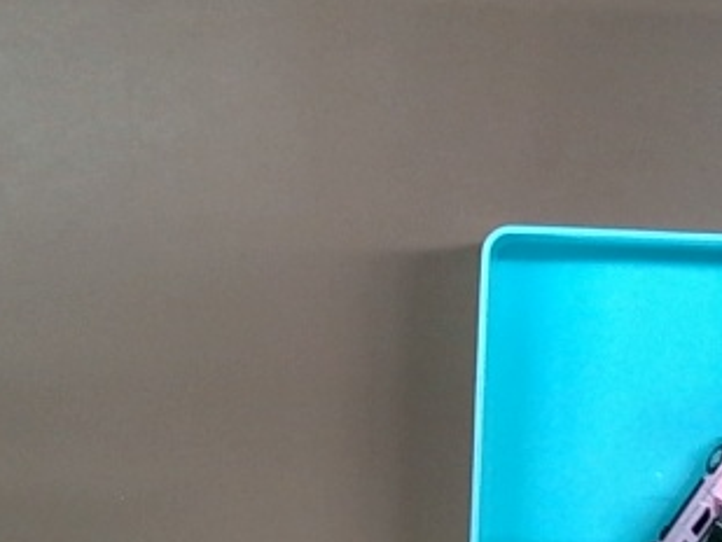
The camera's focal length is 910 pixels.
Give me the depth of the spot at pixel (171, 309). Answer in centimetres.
59.8 centimetres
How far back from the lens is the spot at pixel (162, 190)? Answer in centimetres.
59.5 centimetres
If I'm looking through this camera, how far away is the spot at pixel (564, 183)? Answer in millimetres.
564 millimetres
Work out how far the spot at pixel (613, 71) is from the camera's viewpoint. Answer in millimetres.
558 millimetres
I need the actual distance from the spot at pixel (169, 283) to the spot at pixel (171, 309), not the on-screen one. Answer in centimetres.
1.7 centimetres
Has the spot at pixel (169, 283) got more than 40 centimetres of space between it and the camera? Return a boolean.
True
